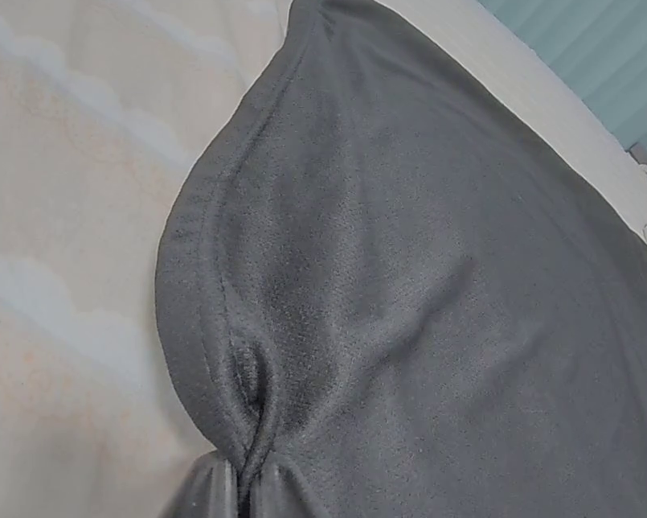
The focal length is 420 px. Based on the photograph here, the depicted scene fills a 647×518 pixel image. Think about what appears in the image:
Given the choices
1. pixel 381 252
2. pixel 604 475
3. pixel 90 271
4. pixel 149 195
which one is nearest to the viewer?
pixel 90 271

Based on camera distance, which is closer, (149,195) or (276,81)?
(149,195)

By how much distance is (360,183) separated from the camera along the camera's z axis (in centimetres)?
19.7

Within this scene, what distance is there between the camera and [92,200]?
11.9 cm

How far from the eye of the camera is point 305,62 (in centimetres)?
23.4

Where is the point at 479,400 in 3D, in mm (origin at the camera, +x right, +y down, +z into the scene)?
(67, 59, 172)

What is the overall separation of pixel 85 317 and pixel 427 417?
12.1 centimetres

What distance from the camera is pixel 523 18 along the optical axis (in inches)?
52.28

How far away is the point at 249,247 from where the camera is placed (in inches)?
5.51

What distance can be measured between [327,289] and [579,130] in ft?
2.860

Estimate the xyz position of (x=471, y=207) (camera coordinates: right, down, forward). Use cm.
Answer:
(9.3, -3.2, 25.9)

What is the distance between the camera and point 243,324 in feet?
0.395

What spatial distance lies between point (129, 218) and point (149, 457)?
0.241 feet

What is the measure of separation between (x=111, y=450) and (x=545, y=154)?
462 mm

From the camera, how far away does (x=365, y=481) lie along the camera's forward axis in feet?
0.398

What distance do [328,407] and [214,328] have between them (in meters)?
0.044

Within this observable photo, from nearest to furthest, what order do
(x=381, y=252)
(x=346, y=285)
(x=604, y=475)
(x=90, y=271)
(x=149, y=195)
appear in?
(x=90, y=271) < (x=149, y=195) < (x=346, y=285) < (x=381, y=252) < (x=604, y=475)

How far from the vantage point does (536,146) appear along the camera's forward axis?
41.3 cm

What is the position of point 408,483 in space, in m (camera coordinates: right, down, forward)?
(0.030, 0.074, 0.130)

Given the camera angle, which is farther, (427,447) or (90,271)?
(427,447)

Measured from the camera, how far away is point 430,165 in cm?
25.7

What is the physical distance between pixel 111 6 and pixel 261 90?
8.9 centimetres

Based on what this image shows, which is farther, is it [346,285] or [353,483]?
[346,285]
